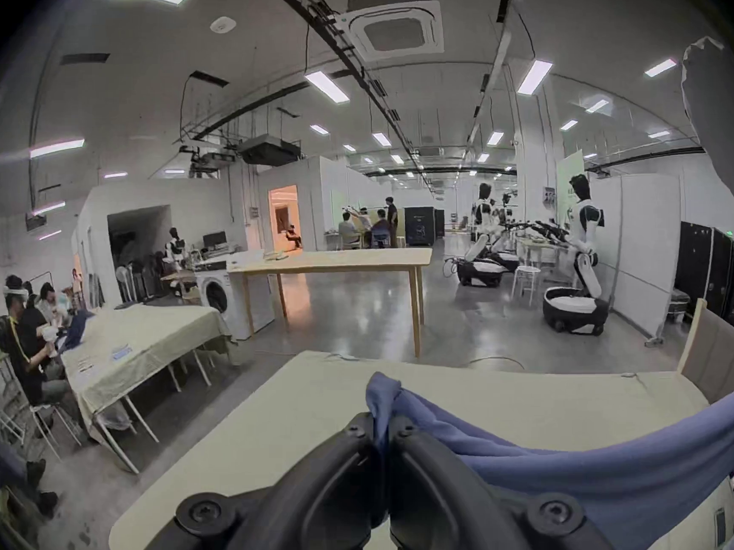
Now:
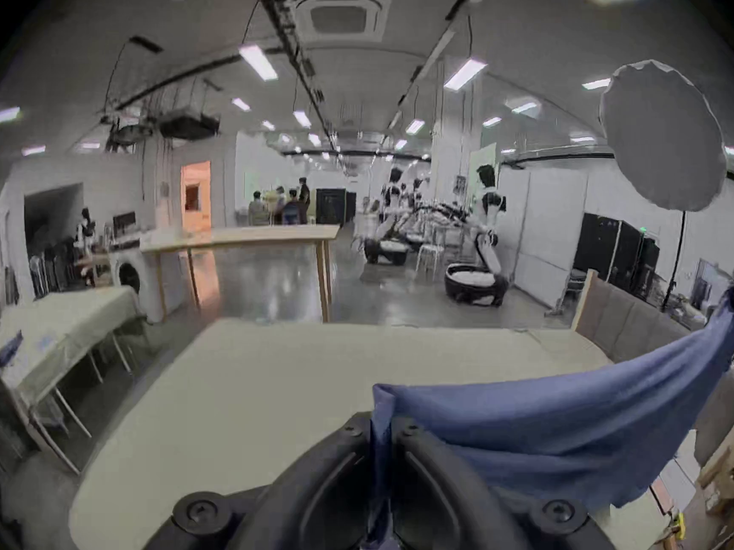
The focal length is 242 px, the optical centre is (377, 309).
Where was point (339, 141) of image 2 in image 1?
[421, 158]
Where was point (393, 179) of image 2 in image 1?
[483, 195]
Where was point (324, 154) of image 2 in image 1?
[408, 173]
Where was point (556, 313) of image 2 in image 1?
[656, 341]
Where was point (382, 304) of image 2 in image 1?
[476, 332]
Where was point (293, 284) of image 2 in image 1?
[384, 305]
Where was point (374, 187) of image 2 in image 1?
[461, 203]
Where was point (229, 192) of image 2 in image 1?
[317, 214]
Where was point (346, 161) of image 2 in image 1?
[431, 179]
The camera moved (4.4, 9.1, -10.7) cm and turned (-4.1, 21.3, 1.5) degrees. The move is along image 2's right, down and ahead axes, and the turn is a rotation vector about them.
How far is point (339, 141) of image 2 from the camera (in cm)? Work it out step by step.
Match in image 1: (421, 158)
Lens distortion: too large to triangulate
Estimated depth ≈ 653.2 cm
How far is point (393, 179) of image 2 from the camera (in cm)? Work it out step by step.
Match in image 1: (483, 195)
Lens distortion: too large to triangulate
Estimated depth ≈ 341.7 cm
